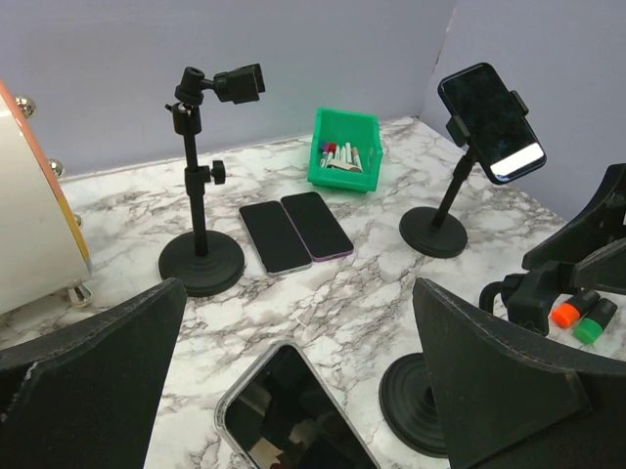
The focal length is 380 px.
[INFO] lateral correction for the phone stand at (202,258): Left
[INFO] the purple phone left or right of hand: Right
